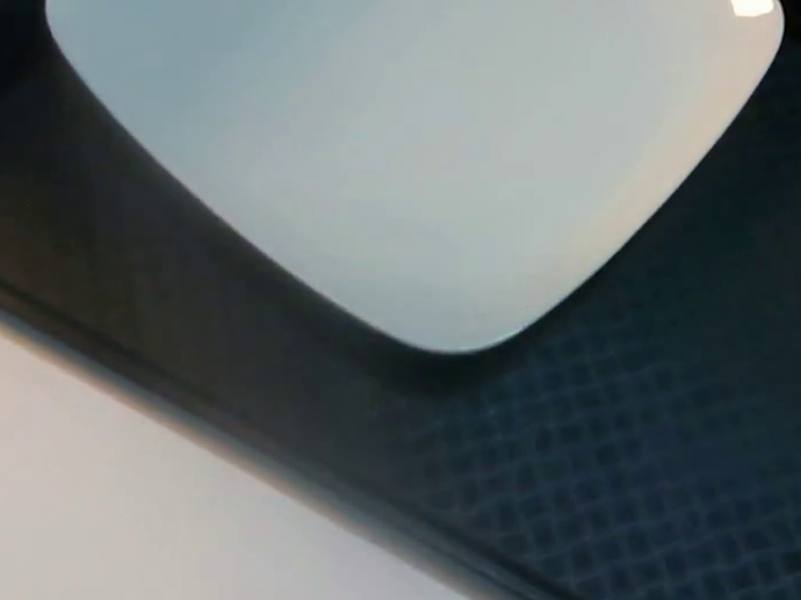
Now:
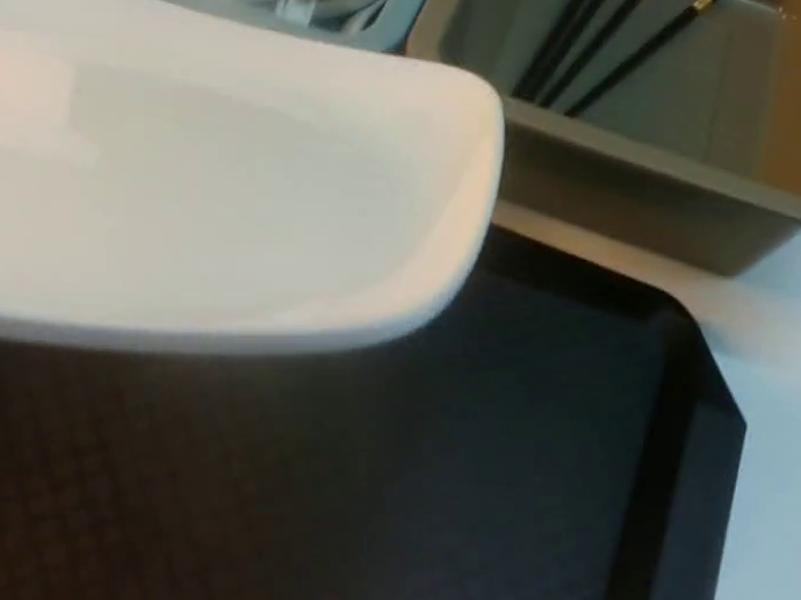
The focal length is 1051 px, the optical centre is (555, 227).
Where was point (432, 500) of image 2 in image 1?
[707, 249]
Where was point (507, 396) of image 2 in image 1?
[797, 161]
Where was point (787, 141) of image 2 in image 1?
out of view
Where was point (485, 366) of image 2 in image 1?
[777, 126]
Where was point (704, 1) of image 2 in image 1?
out of view
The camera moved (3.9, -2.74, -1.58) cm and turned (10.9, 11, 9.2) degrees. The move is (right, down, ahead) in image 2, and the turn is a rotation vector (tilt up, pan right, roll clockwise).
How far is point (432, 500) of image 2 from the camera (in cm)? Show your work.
In image 1: (707, 249)
Lens distortion: small
Without the rotation = (707, 249) rotated by (-10.9, -11, -9.2) degrees = (523, 442)
Shift in x = 523 - 432 = 91 px
Pixels from centre = 523 - 555 = -32 px
Depth = (focal length * move right - pixels from centre * move ahead) / shift = (1051 * 3.9 - (-32) * (-1.58)) / 91 = (4098.9 - 50.56) / 91 = 4048.34 / 91 = 44.5 cm
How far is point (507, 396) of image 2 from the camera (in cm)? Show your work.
In image 1: (797, 161)
Lens distortion: small
Without the rotation = (797, 161) rotated by (-10.9, -11, -9.2) degrees = (594, 340)
Shift in x = 594 - 507 = 87 px
Pixels from centre = 594 - 555 = 39 px
Depth = (focal length * move right - pixels from centre * move ahead) / shift = (1051 * 3.9 - 39 * (-1.58)) / 87 = (4098.9 - (-61.62)) / 87 = 4160.52 / 87 = 47.8 cm
